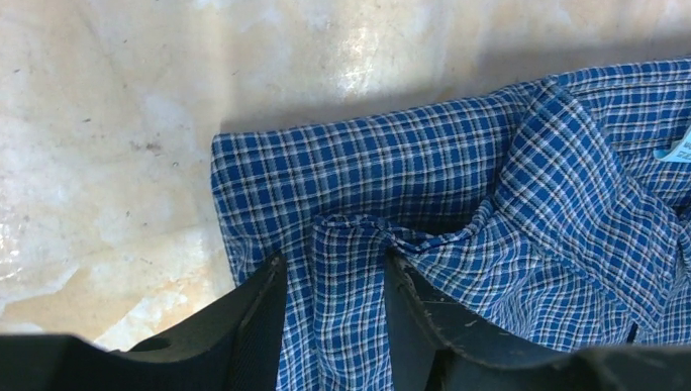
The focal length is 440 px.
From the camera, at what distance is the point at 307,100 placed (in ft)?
0.50

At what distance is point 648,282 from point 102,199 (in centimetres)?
20.7

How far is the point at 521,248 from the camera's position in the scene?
15.6 cm

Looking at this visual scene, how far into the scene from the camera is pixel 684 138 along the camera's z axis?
17.7 centimetres

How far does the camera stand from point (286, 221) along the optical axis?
0.14 meters

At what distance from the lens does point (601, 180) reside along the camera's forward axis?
0.16m

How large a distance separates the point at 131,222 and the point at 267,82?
0.217ft

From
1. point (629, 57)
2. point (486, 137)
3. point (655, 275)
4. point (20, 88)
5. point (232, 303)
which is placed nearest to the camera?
point (232, 303)

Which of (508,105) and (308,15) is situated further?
(508,105)

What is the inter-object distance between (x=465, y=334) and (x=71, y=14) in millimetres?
128

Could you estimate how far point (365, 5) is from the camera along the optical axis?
0.478ft

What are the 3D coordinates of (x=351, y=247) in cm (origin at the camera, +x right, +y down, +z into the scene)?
(0.2, 1.7, 14.2)

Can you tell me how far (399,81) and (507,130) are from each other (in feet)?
0.14

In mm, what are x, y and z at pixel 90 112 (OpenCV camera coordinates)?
(-76, -25, 128)

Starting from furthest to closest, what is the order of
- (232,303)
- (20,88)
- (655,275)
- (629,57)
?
(629,57), (655,275), (20,88), (232,303)

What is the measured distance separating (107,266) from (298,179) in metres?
0.07

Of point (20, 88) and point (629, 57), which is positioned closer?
point (20, 88)

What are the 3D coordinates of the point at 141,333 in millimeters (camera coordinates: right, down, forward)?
(-79, 54, 165)

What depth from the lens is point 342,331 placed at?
151 millimetres

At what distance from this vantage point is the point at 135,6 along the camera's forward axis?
4.81 inches

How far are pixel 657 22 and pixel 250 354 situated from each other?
0.22 m

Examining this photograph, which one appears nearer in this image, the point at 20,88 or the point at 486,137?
the point at 20,88

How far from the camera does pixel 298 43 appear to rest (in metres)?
0.14
